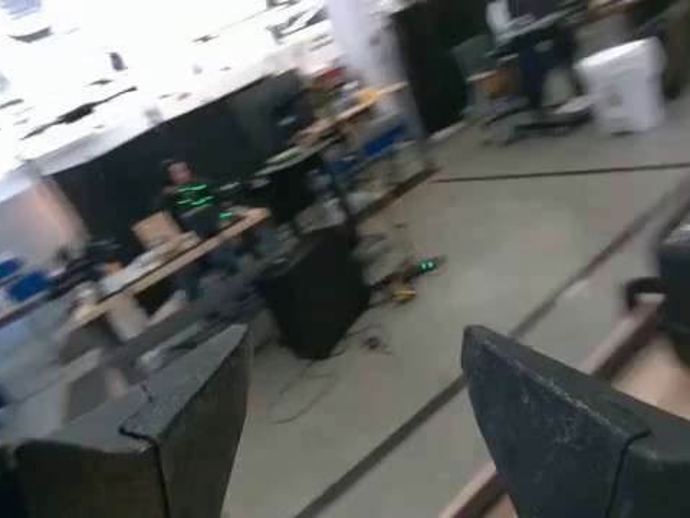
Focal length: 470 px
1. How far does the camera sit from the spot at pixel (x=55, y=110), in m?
3.37m.
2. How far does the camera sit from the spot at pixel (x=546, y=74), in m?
4.41m.
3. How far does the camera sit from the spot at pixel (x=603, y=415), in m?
0.07m.
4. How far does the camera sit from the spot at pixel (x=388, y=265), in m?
3.40m.
